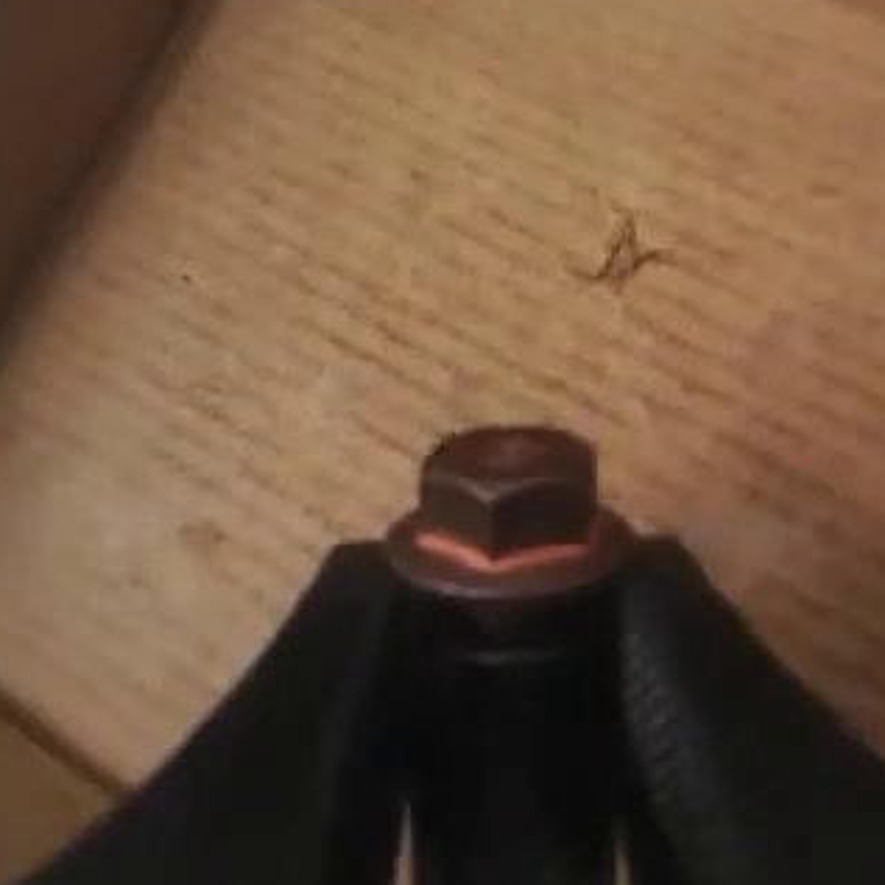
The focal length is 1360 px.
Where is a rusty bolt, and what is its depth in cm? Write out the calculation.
Position in the image: (509, 489)
Opposite edges: (420, 494), (596, 494)
Apparent span = 596 - 420 = 176 px
Real span ≈ 1.4 cm
Distance from the camera = focal length · real span / apparent span = 1360 · 1.4 / 176 = 10.8 cm
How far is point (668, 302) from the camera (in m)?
0.18
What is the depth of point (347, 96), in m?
0.20
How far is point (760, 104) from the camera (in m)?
0.18
